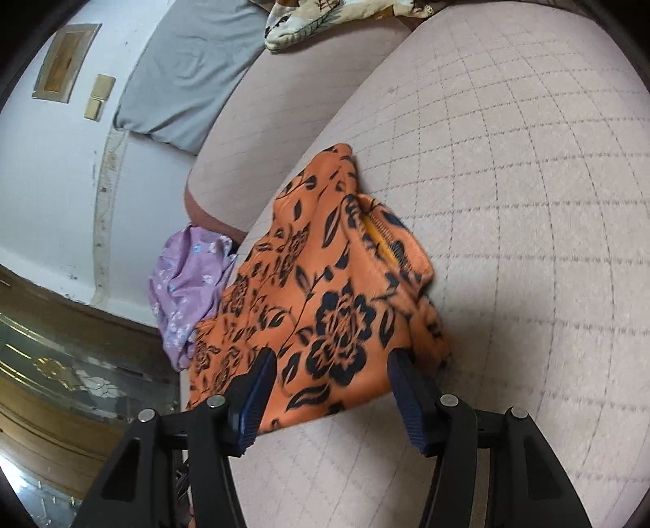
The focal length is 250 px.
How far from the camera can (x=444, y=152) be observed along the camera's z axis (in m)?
0.171

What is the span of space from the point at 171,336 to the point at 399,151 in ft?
2.165

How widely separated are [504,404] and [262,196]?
1.843 feet

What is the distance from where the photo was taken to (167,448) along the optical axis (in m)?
0.059

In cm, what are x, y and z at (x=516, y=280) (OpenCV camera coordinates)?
(10.0, -0.3, 10.7)

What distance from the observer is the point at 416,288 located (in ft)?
0.449

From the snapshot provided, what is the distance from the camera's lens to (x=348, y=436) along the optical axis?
0.163 m

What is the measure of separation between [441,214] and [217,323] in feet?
1.314

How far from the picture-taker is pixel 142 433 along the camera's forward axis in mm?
52

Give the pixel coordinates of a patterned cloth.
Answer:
[325, 20]

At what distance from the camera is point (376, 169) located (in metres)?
0.240

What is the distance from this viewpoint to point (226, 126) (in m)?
0.443

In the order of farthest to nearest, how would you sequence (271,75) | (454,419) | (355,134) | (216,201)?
(216,201) → (271,75) → (355,134) → (454,419)

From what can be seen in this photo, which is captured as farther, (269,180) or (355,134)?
(269,180)

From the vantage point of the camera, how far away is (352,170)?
20.3 cm

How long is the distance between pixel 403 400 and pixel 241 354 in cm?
24.2

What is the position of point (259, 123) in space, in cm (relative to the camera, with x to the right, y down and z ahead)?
(-14.6, -33.4, 42.4)

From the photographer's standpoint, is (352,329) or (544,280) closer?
(544,280)

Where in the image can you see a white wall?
(53, 171)
